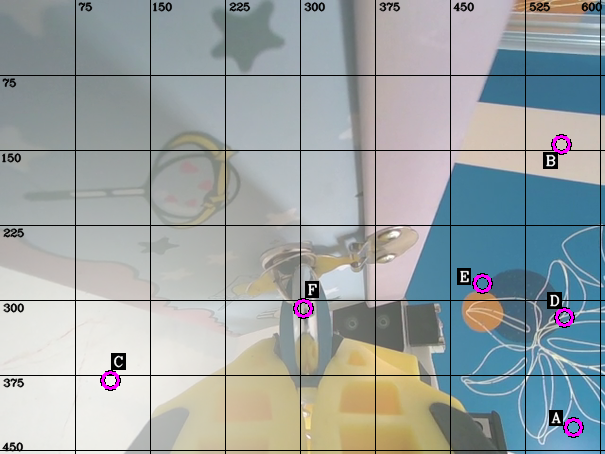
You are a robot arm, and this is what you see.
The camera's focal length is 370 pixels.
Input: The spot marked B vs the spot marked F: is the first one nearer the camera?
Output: no
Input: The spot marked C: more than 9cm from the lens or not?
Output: yes
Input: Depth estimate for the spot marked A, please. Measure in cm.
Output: 52.1
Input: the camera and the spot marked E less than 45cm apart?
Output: no
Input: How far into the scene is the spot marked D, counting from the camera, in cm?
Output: 54.5
